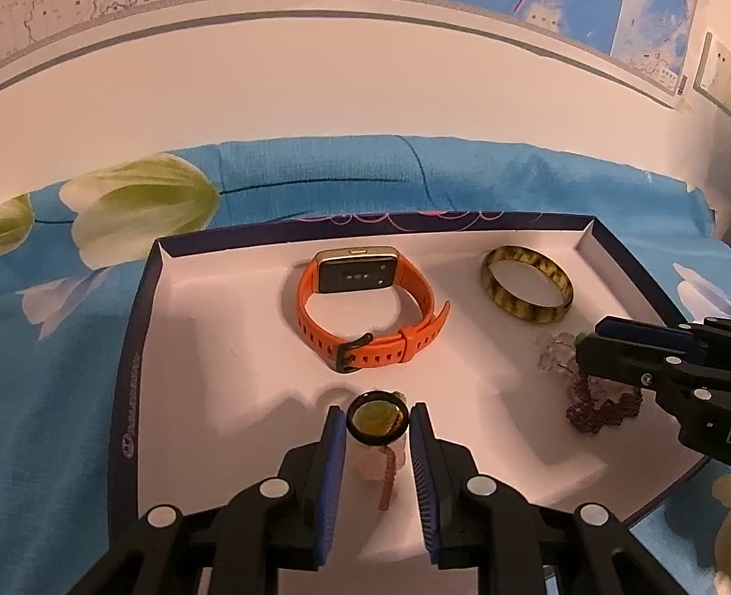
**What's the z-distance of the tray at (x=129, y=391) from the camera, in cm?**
Along the camera's viewing axis, the tray at (x=129, y=391) is 12.0 cm out.

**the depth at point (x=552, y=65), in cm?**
The z-distance from the camera to point (x=552, y=65) is 24.5 cm.

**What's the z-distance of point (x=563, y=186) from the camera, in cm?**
The camera sees point (x=563, y=186) at a depth of 30.6 cm.

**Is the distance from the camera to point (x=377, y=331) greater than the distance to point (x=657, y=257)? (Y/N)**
N

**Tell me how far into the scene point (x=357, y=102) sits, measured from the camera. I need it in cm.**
Point (x=357, y=102) has a depth from the camera of 24.4 cm.

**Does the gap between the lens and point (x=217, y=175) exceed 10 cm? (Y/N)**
Y

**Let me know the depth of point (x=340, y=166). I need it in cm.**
The camera is separated from point (x=340, y=166) by 25.3 cm.

